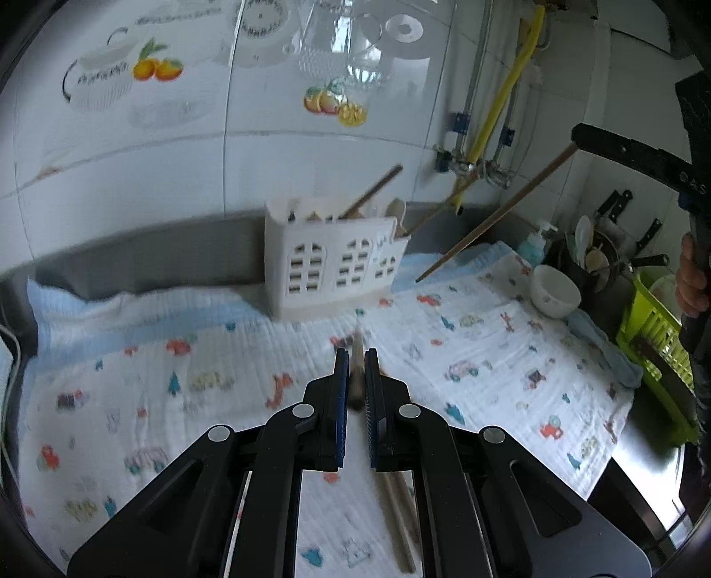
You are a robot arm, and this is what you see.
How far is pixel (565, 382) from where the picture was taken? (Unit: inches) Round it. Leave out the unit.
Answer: 13
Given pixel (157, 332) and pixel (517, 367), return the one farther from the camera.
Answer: pixel (517, 367)
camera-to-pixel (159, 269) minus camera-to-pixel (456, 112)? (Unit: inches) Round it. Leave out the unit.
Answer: -5
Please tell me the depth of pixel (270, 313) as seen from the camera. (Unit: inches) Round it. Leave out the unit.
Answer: 14
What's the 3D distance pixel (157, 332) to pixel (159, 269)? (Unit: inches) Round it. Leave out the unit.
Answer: 3
